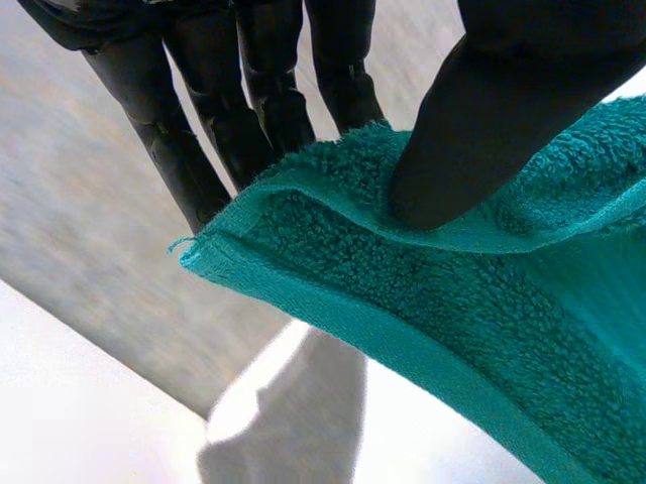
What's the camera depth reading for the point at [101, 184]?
Approx. 603 millimeters
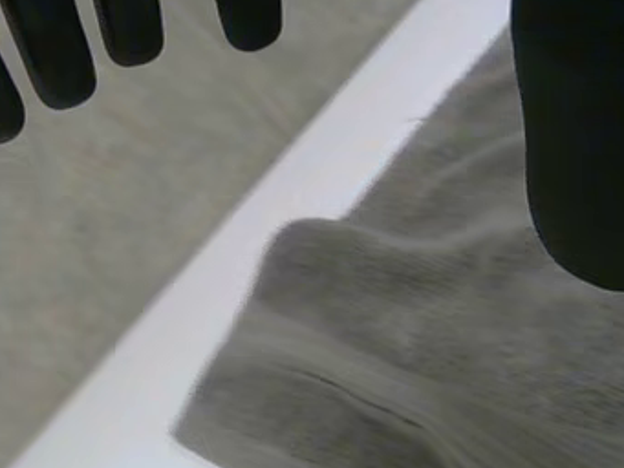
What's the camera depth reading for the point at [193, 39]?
Approx. 662 millimeters
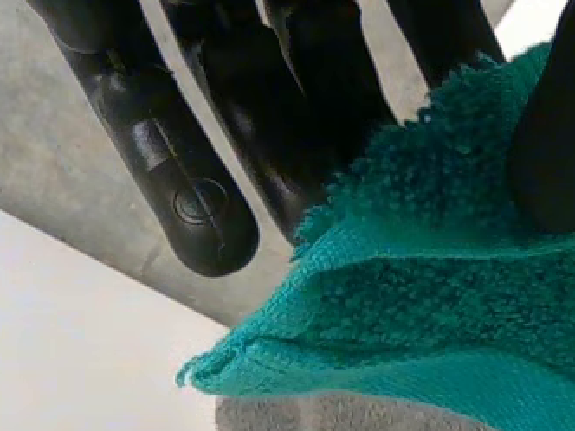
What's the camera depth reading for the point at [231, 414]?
Approx. 396 millimeters
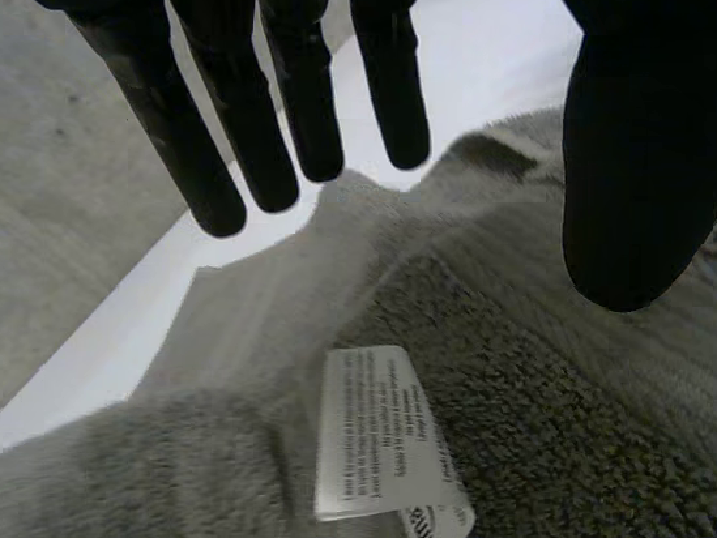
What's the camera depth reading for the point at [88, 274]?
Approx. 575 millimeters
